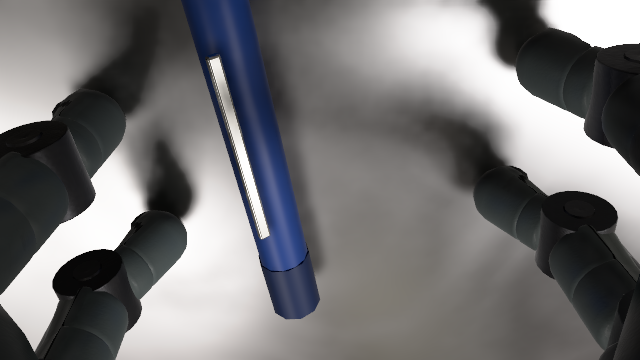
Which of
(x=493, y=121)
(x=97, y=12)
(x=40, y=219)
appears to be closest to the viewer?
(x=40, y=219)

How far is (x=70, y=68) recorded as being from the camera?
4.90 inches

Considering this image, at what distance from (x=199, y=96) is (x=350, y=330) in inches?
3.94

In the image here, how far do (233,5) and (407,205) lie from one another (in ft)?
0.254

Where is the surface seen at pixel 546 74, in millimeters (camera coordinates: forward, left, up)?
(113, -49, 23)

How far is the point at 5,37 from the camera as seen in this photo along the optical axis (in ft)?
0.392

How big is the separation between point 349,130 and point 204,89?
39mm

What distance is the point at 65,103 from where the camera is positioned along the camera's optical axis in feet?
0.389

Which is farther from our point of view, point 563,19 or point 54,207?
point 563,19

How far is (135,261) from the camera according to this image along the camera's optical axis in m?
0.129

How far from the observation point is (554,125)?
0.141m

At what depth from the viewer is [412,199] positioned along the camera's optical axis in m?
0.153

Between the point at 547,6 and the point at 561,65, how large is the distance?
2.1 cm

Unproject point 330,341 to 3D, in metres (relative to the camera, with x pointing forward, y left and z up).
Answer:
(0.187, -0.004, -0.058)

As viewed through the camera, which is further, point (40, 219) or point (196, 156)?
point (196, 156)

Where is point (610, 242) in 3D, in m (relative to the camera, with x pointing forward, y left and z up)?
(0.113, -0.063, -0.014)

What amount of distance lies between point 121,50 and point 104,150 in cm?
2.5

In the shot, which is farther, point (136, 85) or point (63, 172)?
point (136, 85)

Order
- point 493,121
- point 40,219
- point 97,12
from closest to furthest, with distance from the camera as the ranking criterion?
1. point 40,219
2. point 97,12
3. point 493,121

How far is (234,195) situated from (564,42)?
91 mm

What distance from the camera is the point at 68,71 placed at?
125 mm

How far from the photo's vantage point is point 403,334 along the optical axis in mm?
187

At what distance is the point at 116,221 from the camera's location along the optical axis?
151mm
